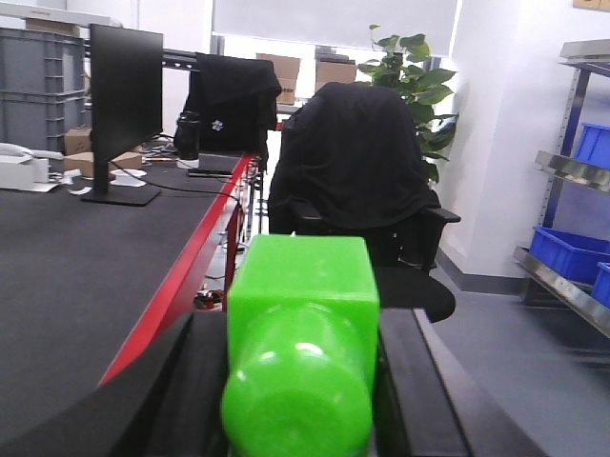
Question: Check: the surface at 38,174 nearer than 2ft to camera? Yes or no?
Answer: no

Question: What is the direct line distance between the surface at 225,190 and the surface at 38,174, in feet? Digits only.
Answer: 1.8

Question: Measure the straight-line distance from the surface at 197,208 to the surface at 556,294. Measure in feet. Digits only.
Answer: 5.8

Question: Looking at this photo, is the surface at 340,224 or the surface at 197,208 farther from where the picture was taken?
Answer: surface at 340,224

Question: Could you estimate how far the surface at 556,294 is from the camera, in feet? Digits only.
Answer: 7.2

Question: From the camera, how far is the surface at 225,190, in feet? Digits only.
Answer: 5.0

